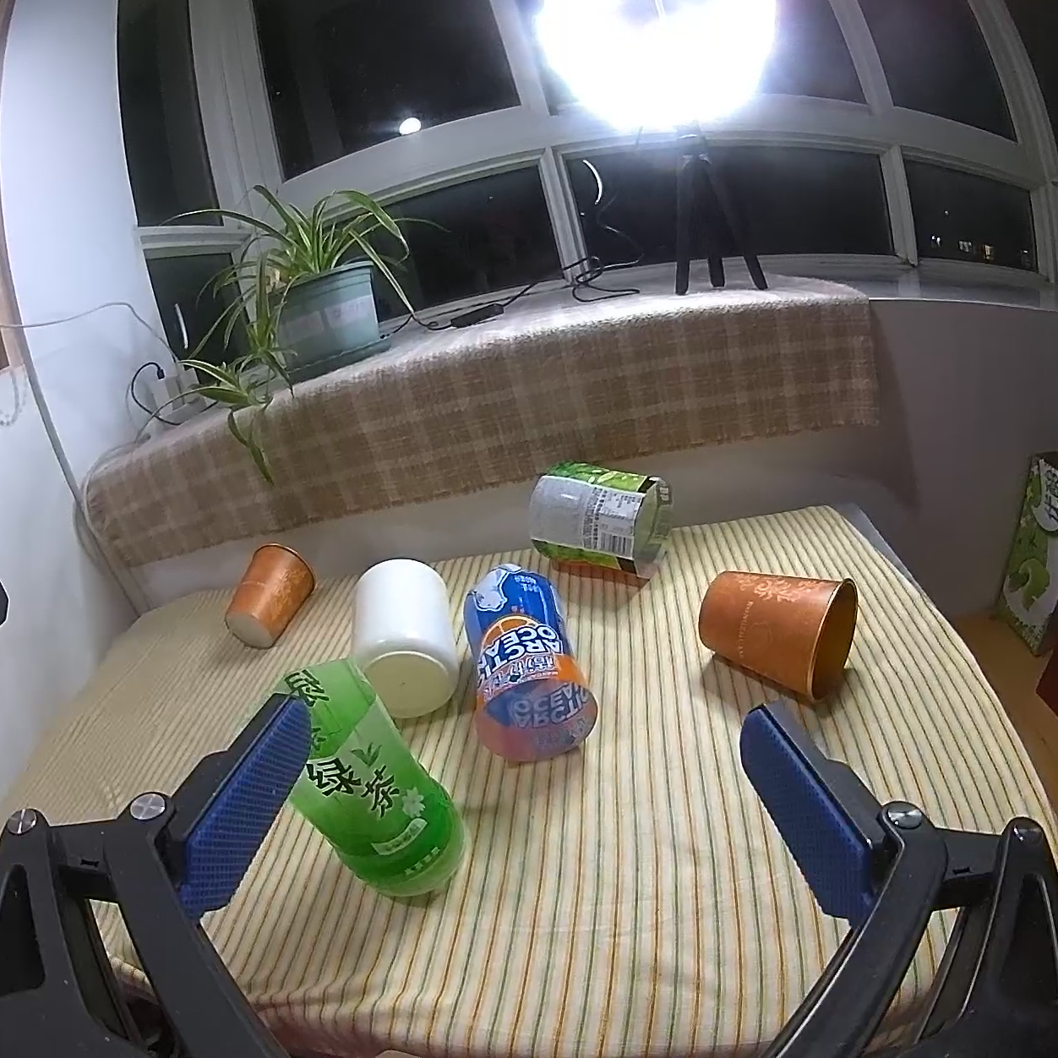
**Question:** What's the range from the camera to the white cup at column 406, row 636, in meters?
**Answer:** about 0.305 m

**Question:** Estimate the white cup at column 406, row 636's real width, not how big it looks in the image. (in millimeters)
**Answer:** about 69 mm

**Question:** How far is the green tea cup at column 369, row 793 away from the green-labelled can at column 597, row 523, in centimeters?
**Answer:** about 26.3 cm

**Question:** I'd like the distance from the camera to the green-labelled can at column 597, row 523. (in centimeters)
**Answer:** about 38.7 cm

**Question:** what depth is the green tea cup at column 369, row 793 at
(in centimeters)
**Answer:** about 17.9 cm

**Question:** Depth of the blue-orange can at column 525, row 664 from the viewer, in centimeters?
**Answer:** about 26.8 cm

